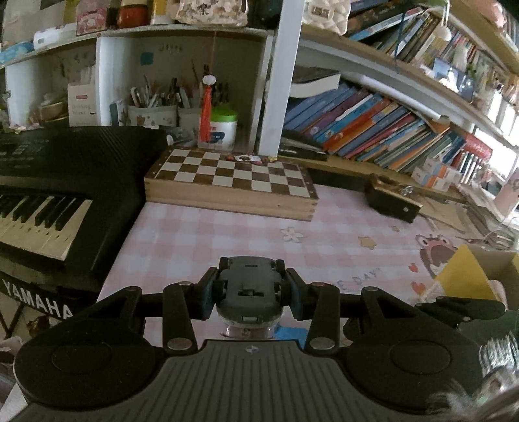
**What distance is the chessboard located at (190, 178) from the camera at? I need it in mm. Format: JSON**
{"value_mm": 381}

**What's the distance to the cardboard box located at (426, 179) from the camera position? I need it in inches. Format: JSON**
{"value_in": 22.3}

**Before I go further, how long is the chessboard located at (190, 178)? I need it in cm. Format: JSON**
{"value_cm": 28.6}

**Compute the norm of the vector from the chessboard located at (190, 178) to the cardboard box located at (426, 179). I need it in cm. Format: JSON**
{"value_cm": 63.7}

